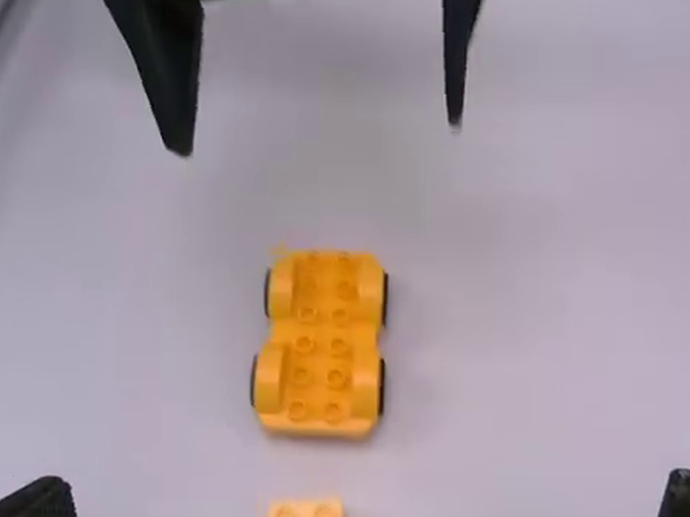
How far from the camera would you say point (681, 309) is? 317 millimeters
Depth of point (315, 392) from the viewer? 274 millimeters
Camera distance of point (77, 411)? 292 millimeters
Compared with point (131, 428), is point (85, 128) closer to the camera? no
Tell me the distance from the camera to point (2, 273). 336 millimeters
I'd like the distance from the camera to point (43, 193). 366 millimeters
What is the distance between point (85, 128) and point (681, 309), measured point to point? 371 millimeters
